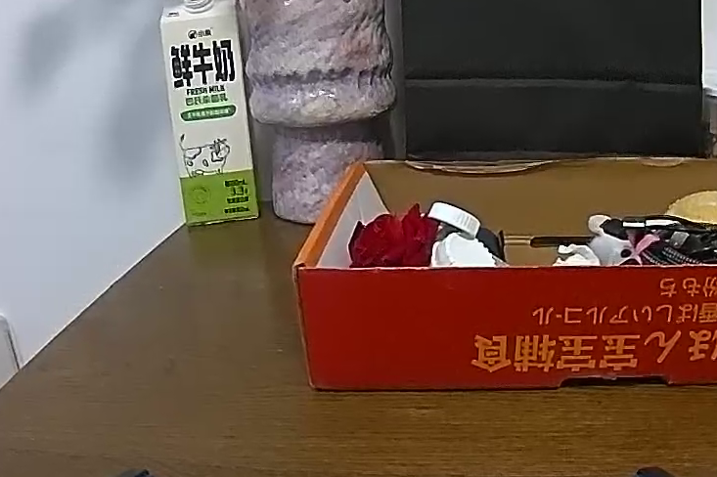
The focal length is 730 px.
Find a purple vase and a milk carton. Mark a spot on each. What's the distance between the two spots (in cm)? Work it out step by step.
Purple vase: at (321, 65), depth ~ 58.4 cm
Milk carton: at (201, 44), depth ~ 61.9 cm
Difference in the image plane ~ 11.9 cm
Depth difference = 61.9 - 58.4 = 3.5 cm
Total distance = sqrt(difference in the image plane**2 + depth difference**2) = sqrt(11.9**2 + 3.5**2) = 12.4 cm
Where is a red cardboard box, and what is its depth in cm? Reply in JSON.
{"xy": [527, 322], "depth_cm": 35.4}
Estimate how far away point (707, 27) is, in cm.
63.6
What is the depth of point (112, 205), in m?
0.806
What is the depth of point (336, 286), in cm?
35.7
